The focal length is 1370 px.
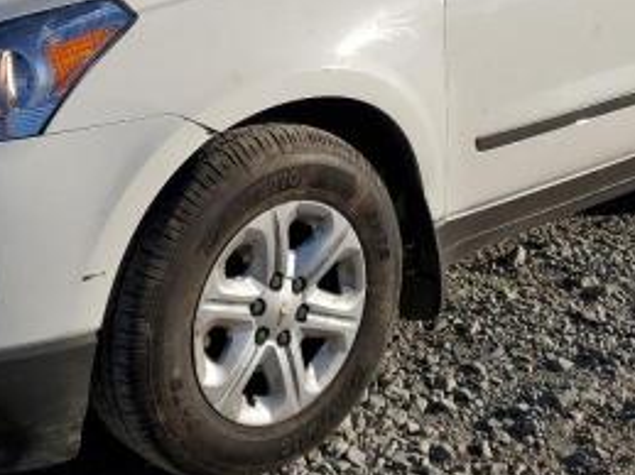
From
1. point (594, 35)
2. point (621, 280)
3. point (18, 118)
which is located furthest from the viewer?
point (621, 280)

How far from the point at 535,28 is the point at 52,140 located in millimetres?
1402

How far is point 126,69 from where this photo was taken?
8.79ft

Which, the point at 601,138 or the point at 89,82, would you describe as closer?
the point at 89,82

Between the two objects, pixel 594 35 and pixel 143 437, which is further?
pixel 594 35

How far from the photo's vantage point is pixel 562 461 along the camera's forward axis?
328 centimetres

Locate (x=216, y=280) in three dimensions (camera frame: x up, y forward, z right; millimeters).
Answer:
(-89, 2904, -211)

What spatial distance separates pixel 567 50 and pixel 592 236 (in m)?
1.26

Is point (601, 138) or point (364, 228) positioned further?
point (601, 138)

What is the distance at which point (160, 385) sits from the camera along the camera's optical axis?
9.26 feet

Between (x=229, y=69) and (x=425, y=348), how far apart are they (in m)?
1.29

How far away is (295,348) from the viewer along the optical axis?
309 centimetres

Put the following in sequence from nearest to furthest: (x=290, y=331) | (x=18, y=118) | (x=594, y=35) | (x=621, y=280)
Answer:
(x=18, y=118), (x=290, y=331), (x=594, y=35), (x=621, y=280)

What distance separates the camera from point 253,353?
9.90 ft

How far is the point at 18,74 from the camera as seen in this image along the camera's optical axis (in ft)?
8.55

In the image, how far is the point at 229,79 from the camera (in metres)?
2.81

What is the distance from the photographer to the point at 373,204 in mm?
3134

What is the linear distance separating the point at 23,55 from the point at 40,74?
0.17 ft

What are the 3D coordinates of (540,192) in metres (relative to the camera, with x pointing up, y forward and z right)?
(0.12, 3.68, 0.60)

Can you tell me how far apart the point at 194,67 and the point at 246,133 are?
0.64ft

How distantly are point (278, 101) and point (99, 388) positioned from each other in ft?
2.30

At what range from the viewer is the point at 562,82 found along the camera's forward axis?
3575mm

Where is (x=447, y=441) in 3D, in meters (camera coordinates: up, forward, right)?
(-0.49, 3.34, 0.31)
